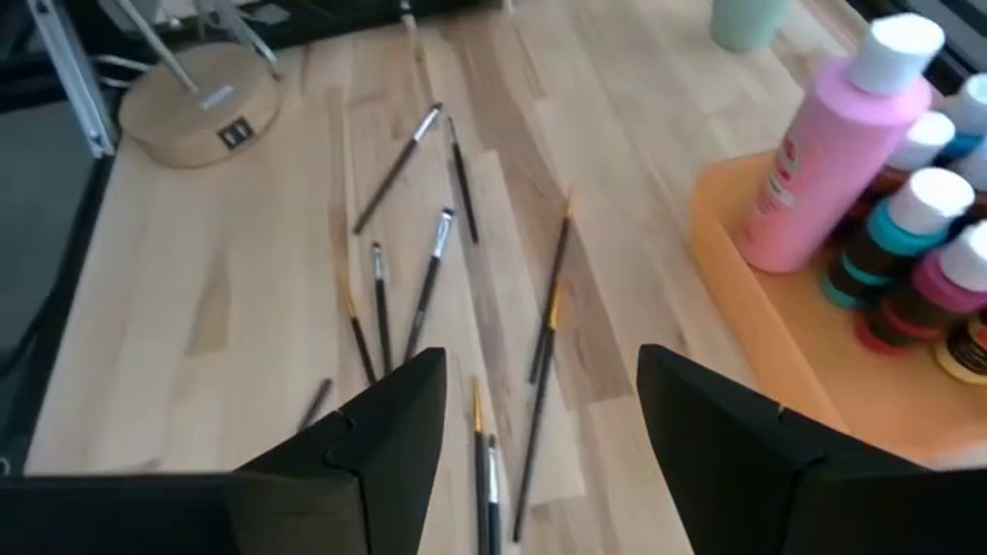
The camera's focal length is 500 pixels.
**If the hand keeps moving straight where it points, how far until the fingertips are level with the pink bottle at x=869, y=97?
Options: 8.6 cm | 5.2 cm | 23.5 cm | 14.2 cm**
14.2 cm

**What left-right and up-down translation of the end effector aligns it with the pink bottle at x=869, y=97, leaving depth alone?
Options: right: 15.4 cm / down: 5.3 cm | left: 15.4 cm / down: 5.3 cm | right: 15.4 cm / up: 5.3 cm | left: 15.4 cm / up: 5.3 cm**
right: 15.4 cm / up: 5.3 cm

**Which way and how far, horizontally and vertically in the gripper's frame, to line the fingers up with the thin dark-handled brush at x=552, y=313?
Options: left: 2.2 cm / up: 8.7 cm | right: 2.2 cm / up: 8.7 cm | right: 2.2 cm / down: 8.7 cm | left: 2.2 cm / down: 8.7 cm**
right: 2.2 cm / down: 8.7 cm

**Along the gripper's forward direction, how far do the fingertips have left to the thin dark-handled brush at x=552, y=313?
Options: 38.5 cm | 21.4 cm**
21.4 cm

